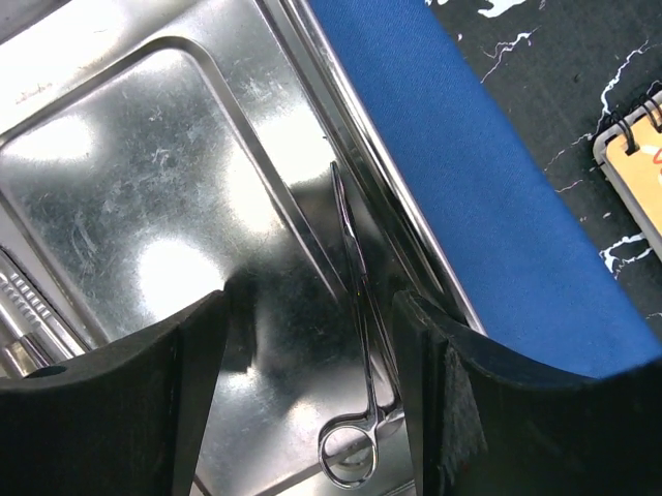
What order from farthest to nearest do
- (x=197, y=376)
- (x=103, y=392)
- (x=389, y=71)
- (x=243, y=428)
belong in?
(x=243, y=428)
(x=389, y=71)
(x=197, y=376)
(x=103, y=392)

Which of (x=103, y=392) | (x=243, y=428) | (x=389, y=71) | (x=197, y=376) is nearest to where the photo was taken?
(x=103, y=392)

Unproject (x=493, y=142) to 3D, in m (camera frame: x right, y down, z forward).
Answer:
(0.059, -0.040, 0.146)

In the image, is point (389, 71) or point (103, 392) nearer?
point (103, 392)

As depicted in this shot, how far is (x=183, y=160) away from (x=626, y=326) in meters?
0.180

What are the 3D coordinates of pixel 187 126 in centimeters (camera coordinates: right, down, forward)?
(-5.2, -4.5, 14.6)

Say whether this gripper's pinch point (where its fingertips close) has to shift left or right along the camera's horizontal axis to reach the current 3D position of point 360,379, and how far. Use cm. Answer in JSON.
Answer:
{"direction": "right", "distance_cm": 1.9}

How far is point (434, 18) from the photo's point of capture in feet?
0.459

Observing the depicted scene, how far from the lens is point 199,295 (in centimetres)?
15.5

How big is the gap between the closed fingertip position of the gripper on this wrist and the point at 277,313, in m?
0.016

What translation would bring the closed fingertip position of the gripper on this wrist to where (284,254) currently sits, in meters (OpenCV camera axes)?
(-0.010, -0.016, 0.004)

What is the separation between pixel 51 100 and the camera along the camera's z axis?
14.4 centimetres

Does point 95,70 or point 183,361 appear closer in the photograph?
point 183,361

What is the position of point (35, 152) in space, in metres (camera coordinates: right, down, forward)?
(-0.108, -0.036, 0.146)

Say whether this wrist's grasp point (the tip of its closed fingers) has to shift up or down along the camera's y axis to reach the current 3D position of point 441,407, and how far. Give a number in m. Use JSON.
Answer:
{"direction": "down", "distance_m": 0.018}

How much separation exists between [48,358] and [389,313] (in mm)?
135

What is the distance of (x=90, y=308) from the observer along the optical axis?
6.10 inches

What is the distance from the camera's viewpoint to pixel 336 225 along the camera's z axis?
0.500ft

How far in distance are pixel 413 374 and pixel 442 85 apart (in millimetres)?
99

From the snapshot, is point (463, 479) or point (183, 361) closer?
point (463, 479)

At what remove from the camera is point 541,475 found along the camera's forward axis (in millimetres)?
55

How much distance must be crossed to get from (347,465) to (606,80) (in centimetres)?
18.1

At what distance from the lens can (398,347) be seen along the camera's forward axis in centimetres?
13.9

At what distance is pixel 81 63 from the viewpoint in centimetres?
14.2

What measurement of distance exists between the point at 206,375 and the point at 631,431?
107mm

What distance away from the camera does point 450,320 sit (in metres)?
0.108

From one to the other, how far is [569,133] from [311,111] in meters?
0.098
